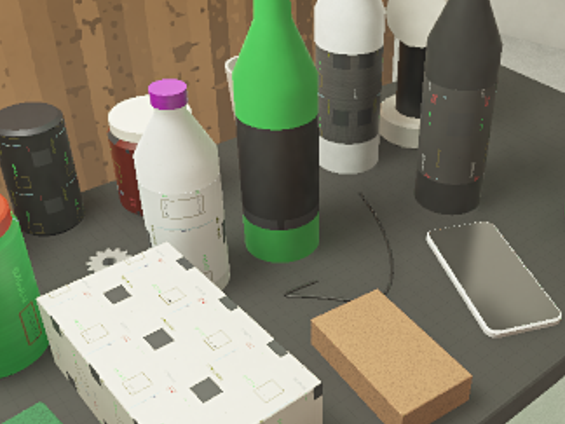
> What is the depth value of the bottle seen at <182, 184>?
about 632 mm
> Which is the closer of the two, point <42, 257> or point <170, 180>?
point <170, 180>
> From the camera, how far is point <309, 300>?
about 699 mm
